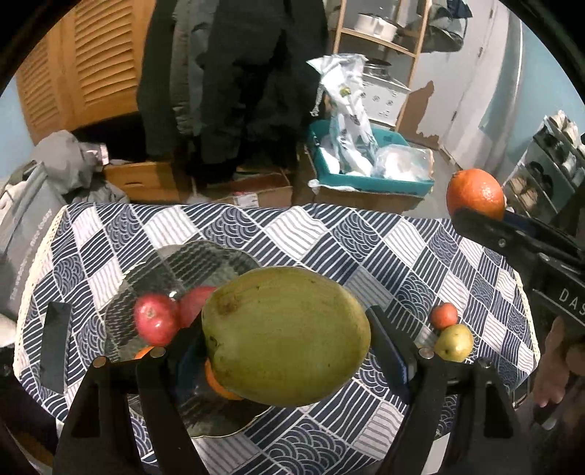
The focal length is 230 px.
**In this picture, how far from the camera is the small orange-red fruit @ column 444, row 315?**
That's 28.0cm.

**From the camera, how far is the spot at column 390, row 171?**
Around 55.0cm.

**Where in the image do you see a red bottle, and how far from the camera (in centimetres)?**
I can't spot any red bottle.

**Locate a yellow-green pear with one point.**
column 454, row 342

